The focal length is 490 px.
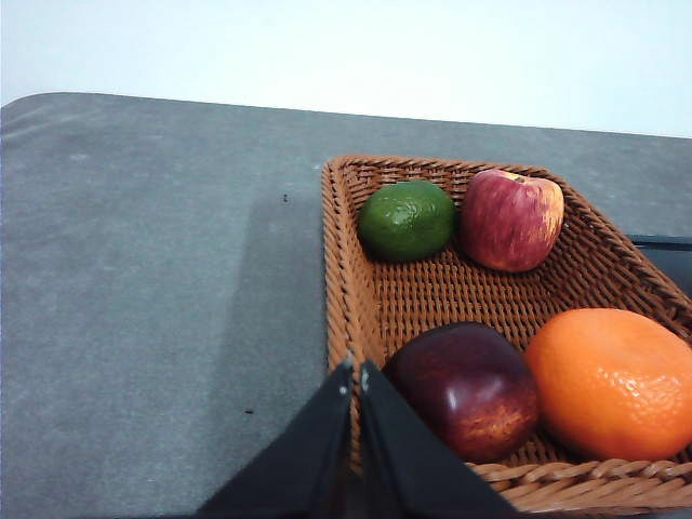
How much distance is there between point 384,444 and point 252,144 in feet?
1.76

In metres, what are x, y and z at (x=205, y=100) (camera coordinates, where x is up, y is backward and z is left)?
(0.222, -0.690, 0.215)

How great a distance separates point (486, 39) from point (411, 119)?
0.470 feet

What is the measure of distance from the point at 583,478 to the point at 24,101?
0.74 metres

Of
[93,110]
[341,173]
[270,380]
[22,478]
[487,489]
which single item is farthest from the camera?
[93,110]

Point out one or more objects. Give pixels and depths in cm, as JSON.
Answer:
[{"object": "apple", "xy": [511, 218], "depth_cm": 33.2}, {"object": "green fruit", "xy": [407, 221], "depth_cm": 33.5}, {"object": "basket", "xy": [454, 293], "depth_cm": 34.3}, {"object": "mandarin", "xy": [610, 384], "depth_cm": 20.6}, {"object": "dark red-brown fruit", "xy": [466, 389], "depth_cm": 19.5}]

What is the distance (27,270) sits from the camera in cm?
33.6

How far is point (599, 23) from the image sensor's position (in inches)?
26.32

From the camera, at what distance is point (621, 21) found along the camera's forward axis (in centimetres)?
66.9

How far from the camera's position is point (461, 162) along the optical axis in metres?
0.41

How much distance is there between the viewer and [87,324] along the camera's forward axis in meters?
0.30

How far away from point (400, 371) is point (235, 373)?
0.364 feet

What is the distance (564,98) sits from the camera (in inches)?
28.52

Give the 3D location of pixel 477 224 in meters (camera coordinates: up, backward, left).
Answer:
(0.024, -0.346, -0.083)

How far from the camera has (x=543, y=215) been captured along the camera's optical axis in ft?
1.09

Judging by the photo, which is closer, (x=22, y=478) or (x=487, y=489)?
(x=487, y=489)

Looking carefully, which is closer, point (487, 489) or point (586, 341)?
point (487, 489)

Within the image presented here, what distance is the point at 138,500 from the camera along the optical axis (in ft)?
0.70
